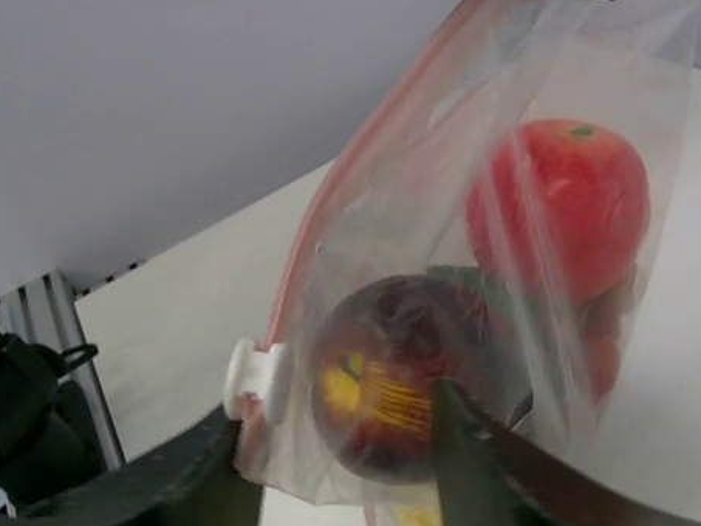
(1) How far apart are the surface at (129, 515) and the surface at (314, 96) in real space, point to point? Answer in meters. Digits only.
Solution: 0.740
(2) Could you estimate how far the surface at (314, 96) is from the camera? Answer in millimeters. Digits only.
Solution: 770
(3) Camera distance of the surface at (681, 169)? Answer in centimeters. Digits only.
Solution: 55.6
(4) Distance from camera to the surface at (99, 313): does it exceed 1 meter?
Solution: No
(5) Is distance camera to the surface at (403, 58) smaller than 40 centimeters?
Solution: No
